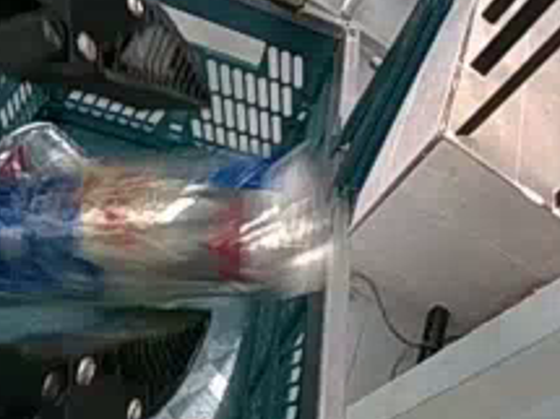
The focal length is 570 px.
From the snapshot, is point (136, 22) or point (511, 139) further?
point (511, 139)

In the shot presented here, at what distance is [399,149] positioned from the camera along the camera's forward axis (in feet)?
4.568

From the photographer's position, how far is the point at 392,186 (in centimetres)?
129.9

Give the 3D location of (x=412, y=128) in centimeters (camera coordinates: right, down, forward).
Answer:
(33.1, -20.2, 137.7)

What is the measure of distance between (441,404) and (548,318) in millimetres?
117

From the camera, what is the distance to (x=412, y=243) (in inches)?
54.20

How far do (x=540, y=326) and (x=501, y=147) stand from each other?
0.995m

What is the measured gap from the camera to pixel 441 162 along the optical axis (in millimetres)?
1187

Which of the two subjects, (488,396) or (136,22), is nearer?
(136,22)

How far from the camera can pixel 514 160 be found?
1207 millimetres

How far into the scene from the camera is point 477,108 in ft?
4.106

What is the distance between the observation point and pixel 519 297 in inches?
54.35

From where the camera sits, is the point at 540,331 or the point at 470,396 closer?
the point at 540,331

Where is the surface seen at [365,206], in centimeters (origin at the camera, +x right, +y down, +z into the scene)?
(22.1, -0.7, 143.0)

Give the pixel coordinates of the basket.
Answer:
(334, 391)

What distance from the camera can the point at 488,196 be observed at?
120.1 centimetres

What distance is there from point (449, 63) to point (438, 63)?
11.4 centimetres

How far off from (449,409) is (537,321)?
0.359ft
